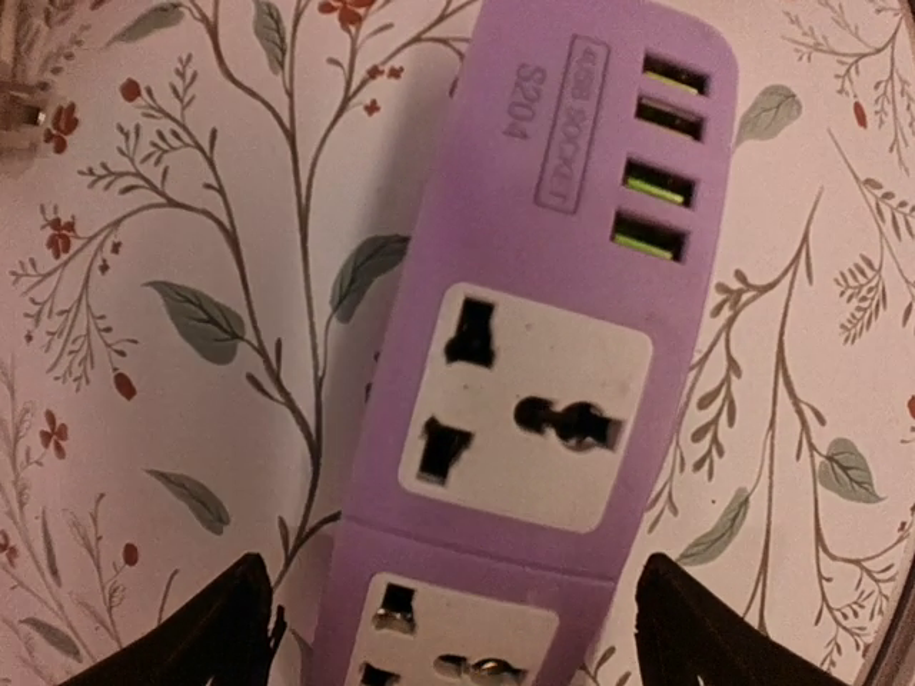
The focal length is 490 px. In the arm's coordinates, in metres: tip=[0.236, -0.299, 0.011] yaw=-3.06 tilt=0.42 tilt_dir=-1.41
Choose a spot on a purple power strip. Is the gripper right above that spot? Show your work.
Purple power strip: at (574, 200)
Spot straight below the gripper: (454, 588)
Error right in the image ≈ 0.019 m
Error up in the image ≈ 0.074 m
Image right, in the arm's axes = (cos(yaw), sin(yaw)) = (cos(-3.06), sin(-3.06)) = (-0.997, -0.082)
Image up, in the arm's axes = (-sin(yaw), cos(yaw)) = (0.082, -0.997)
Move = error right × image right + error up × image up = 0.019 × (-0.997, -0.082) + 0.074 × (0.082, -0.997) = (-0.013, -0.075) m
Target = tip + move = (0.236, -0.299) + (-0.013, -0.075) = (0.223, -0.374) m
Length of the move = √((-0.013)² + (-0.075)²) = 0.076 m
Lined up (within 0.02 m)? 0.076 ≥ 0.02, so no
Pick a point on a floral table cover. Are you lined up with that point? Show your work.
Floral table cover: at (205, 232)
Spot straight below the gripper: (454, 588)
Error right in the image ≈ -0.061 m
Error up in the image ≈ 0.077 m
Image right, in the arm's axes = (cos(yaw), sin(yaw)) = (cos(-3.06), sin(-3.06)) = (-0.997, -0.082)
Image up, in the arm's axes = (-sin(yaw), cos(yaw)) = (0.082, -0.997)
Move = error right × image right + error up × image up = -0.061 × (-0.997, -0.082) + 0.077 × (0.082, -0.997) = (0.067, -0.072) m
Target = tip + move = (0.236, -0.299) + (0.067, -0.072) = (0.303, -0.371) m
Length of the move = √(0.067² + (-0.072)²) = 0.098 m
Lined up (within 0.02 m)? 0.098 ≥ 0.02, so no
